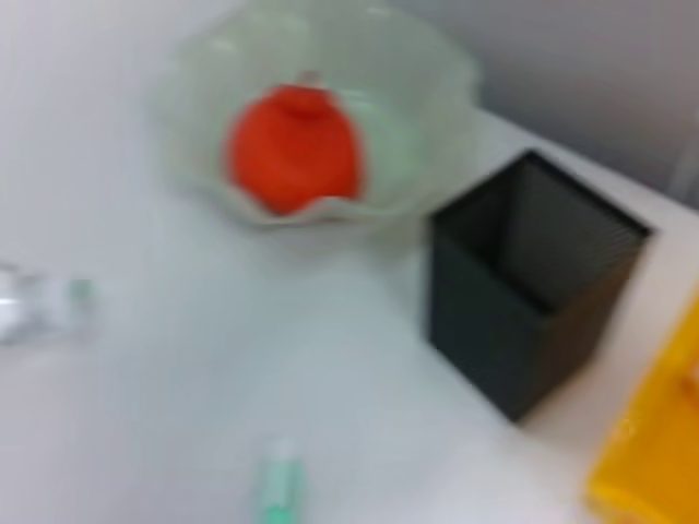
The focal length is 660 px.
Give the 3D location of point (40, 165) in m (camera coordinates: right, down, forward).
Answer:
(-0.229, -0.071, 0.484)

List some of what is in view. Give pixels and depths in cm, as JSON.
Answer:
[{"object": "pen holder", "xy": [530, 284], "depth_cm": 37.0}, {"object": "plate", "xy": [431, 98], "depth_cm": 44.9}, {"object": "trash can", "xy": [481, 311], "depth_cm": 30.5}]

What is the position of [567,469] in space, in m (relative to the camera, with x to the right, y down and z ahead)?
(0.106, 0.104, 0.336)

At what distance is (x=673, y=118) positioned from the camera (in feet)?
1.480

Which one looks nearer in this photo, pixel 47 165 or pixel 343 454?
pixel 343 454

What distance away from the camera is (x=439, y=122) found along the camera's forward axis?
0.440 meters

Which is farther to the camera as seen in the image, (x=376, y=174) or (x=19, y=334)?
(x=376, y=174)

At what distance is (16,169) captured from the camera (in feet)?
1.581

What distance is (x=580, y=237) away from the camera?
319 mm

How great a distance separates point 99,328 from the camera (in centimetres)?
40.1

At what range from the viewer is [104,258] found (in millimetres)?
432

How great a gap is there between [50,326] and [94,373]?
0.046 metres

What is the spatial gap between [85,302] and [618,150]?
0.387m

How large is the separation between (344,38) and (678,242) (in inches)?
10.61

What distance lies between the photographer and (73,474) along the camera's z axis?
1.145ft

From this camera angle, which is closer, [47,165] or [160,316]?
[160,316]

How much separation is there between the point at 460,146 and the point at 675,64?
14.8 centimetres

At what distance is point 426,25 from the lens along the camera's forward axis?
0.449 meters
